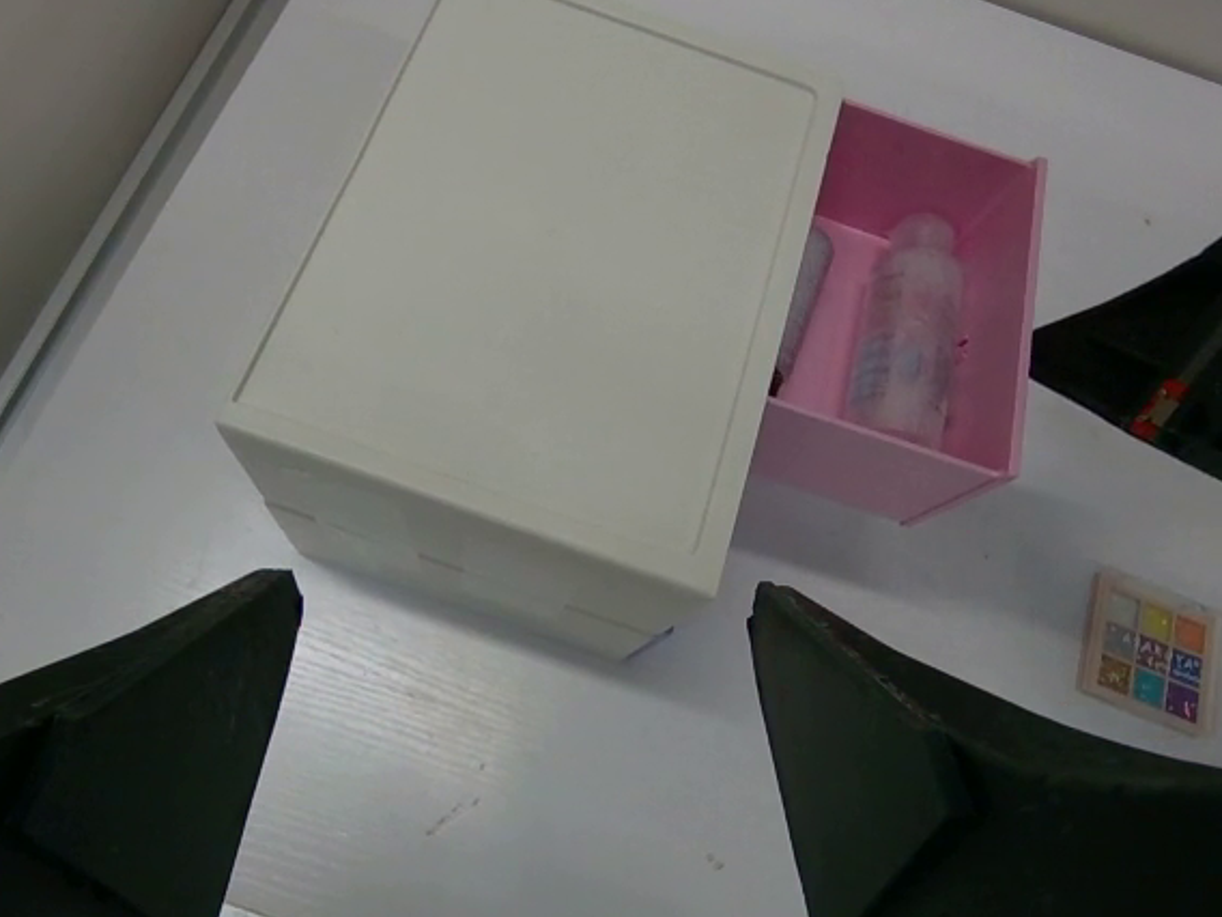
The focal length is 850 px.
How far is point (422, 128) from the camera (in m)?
0.311
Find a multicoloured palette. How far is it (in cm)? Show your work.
Position in the image: (1152, 646)
Edge pixels: (1088, 629), (1214, 674)
Size in the image = sqrt((1214 - 1088)^2 + (674 - 629)^2) = 134 px
Real size: about 7.3 cm
Depth = focal length * real size / size in the image = 850 * 7.3 / 134 = 46.3 cm
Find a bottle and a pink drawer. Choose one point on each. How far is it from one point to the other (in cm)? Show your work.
Bottle: pixel (904, 356), depth: about 35.7 cm
Pink drawer: pixel (889, 171), depth: about 37.7 cm
Difference across the image: about 8.7 cm
Depth difference = 37.7 - 35.7 = 2.0 cm
Total distance = sqrt(difference across the image^2 + depth difference^2) = sqrt(8.7^2 + 2.0^2) = 8.9 cm
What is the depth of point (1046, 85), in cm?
57.8
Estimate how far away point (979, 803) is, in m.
0.071
